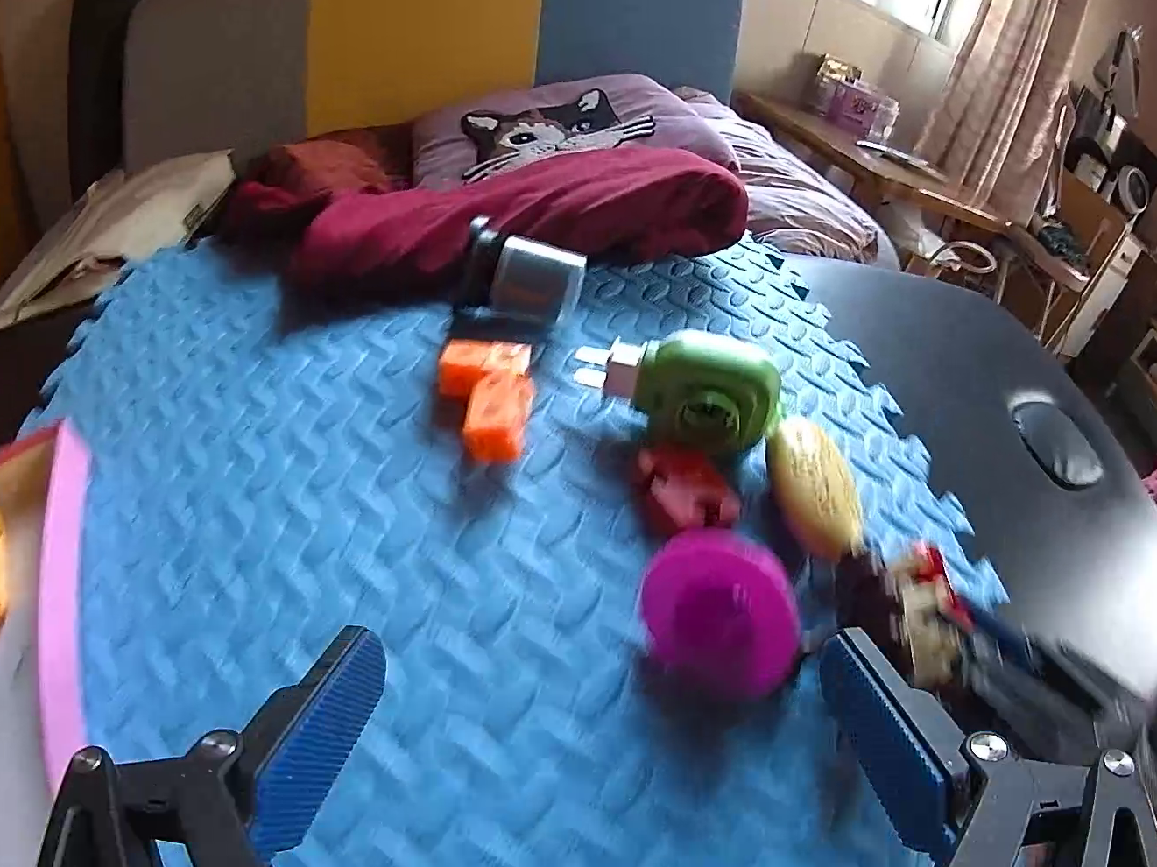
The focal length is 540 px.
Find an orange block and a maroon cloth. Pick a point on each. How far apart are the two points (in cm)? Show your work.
Orange block: pixel (500, 401), depth ≈ 22.2 cm
Maroon cloth: pixel (627, 203), depth ≈ 31.1 cm
Difference across the image ≈ 15.3 cm
Depth difference = 31.1 − 22.2 = 8.9 cm
Total distance = √(difference across the image² + depth difference²) = √(15.3² + 8.9²) = 17.7 cm
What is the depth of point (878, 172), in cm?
78.0
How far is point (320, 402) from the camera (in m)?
0.237
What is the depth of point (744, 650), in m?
0.163
